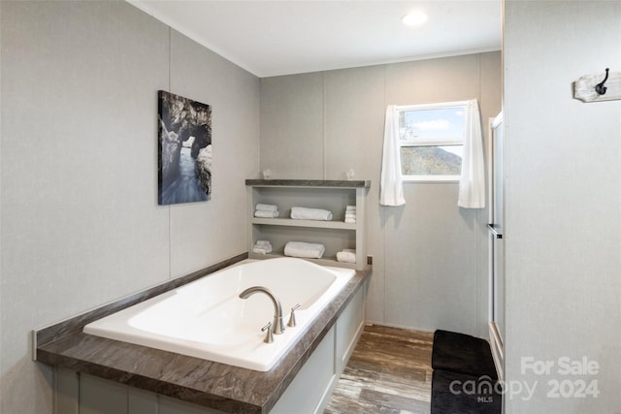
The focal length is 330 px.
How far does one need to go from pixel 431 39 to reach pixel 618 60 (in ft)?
4.76

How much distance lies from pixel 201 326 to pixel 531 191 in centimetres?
221

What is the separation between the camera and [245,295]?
5.56ft

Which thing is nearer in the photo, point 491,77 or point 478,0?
point 478,0

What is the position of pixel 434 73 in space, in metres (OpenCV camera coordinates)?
(1.13, -1.22, 3.04)

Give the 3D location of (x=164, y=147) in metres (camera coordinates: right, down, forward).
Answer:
(-1.04, -0.42, 2.38)

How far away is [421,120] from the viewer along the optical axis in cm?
316

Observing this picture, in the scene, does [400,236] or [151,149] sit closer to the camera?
[151,149]

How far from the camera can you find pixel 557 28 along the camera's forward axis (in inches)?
60.6

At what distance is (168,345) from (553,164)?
2.03 meters

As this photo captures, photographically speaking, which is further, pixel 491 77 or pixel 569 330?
pixel 491 77

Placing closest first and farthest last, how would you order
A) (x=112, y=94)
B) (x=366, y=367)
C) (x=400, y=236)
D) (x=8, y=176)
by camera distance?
(x=8, y=176), (x=112, y=94), (x=366, y=367), (x=400, y=236)

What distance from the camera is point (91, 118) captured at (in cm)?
189

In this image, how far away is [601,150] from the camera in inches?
59.5

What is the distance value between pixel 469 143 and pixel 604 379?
1911 mm

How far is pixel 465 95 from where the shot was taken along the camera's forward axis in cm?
296

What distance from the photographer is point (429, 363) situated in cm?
264

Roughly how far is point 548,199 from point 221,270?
8.14 ft

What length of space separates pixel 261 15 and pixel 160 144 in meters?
1.14

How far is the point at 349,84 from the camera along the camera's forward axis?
10.9ft

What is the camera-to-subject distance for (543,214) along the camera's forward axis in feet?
5.17

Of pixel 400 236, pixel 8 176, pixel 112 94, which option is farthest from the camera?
pixel 400 236

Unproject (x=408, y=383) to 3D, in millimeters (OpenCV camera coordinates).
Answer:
(693, 1255, 2375)
